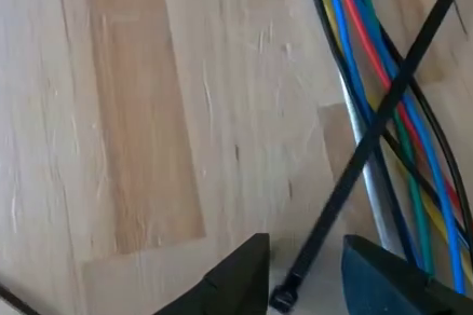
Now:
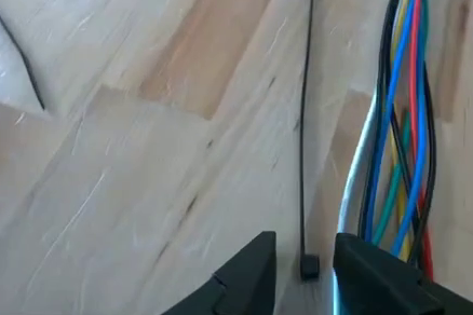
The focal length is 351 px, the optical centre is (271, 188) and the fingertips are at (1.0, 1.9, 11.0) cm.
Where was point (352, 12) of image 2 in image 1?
[271, 8]
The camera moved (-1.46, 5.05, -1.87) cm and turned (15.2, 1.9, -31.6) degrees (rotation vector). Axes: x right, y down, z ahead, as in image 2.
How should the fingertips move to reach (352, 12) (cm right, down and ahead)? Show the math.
Match in image 1: (271, 8)
Lens distortion: small
With the camera's turn undone = (271, 8) rotated by (-15.2, -1.9, 31.6) degrees = (323, 131)
Parallax in y = 131 - 12 = 119 px
Pixels from centre = 131 - 188 = -57 px
Depth = (focal length · move down - pixels from centre · move ahead) / parallax = (351 · 5.05 - (-57) · (-1.87)) / 119 = (1772.55 - 106.59) / 119 = 1665.96 / 119 = 14.0 cm
Right of the camera = (x - centre x) · depth / focal length = (352 - 271) · 14.0 / 351 = 3.2 cm
Down from the camera = (y - centre y) · depth / focal length = (12 - 188) · 14.0 / 351 = -7.0 cm
From the fingertips = (right, down, depth) - fingertips = (3.2, -7.0, 14.0) - (1.0, 1.9, 11.0) = (2.2, -8.9, 3.0) cm
Between the fingers? no
